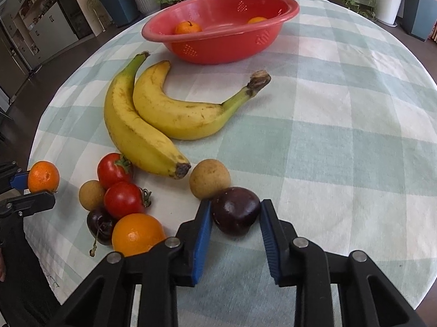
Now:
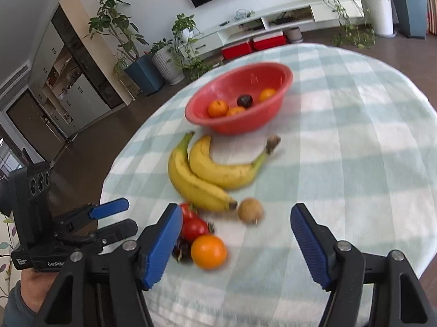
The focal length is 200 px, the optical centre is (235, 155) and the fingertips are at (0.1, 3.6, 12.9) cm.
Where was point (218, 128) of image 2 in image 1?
[181, 50]
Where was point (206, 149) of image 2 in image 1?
[159, 78]
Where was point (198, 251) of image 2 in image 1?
[122, 240]
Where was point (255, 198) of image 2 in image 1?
[220, 162]
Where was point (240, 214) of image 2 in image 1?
[193, 185]
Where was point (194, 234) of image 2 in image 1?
[120, 207]
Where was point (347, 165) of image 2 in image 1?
[359, 139]
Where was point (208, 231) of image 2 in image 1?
[141, 205]
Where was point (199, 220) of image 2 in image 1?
[129, 184]
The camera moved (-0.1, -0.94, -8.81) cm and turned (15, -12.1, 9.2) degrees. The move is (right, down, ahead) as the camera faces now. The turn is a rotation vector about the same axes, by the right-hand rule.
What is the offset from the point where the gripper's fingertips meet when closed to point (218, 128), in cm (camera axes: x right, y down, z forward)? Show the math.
Same point in image 1: (181, 50)
Lens distortion: too large to triangulate
Depth by eye ≈ 30.2 cm
Right of the camera = (x − centre x) × depth / focal length = (218 − 235) × 30.2 / 200 = -2.6 cm
Down from the camera = (y − centre y) × depth / focal length = (128 − 155) × 30.2 / 200 = -4.1 cm
From the fingertips = (right, down, depth) − fingertips = (-2.6, -4.1, 30.2) − (0.1, 3.6, 12.9) = (-2.7, -7.7, 17.3) cm
Is that point where the fingertips would close? no
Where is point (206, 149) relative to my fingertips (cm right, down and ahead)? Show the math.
Same point in image 1: (159, 78)
Lens distortion: too large to triangulate
Depth by eye ≈ 31.0 cm
Right of the camera = (x − centre x) × depth / focal length = (206 − 235) × 31.0 / 200 = -4.5 cm
Down from the camera = (y − centre y) × depth / focal length = (149 − 155) × 31.0 / 200 = -0.9 cm
From the fingertips = (right, down, depth) − fingertips = (-4.5, -0.9, 31.0) − (0.1, 3.6, 12.9) = (-4.6, -4.5, 18.1) cm
Is that point where the fingertips would close? no
